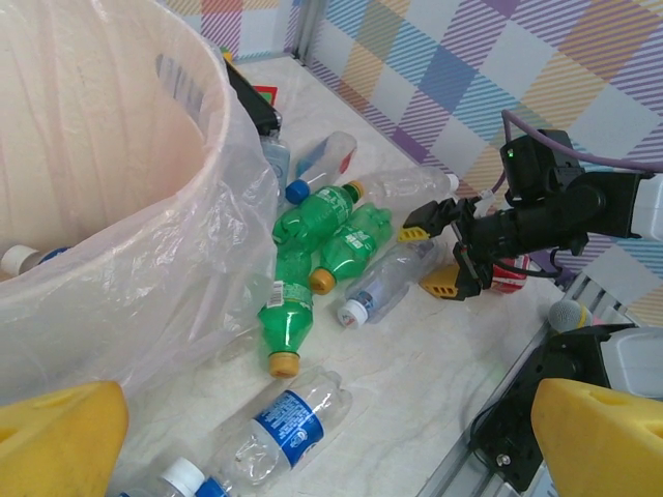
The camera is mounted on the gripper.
Prompt: To end up at the blue label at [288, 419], should the small bottle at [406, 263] be nudged left or right?
Response: Left

Prompt: The blue label stays put; to reach it, must the small bottle move farther from the camera or closer to it?
Response: Closer

Prompt: To get the blue label to the small bottle, which way does it have to go in the frame: down or up?
Response: Up

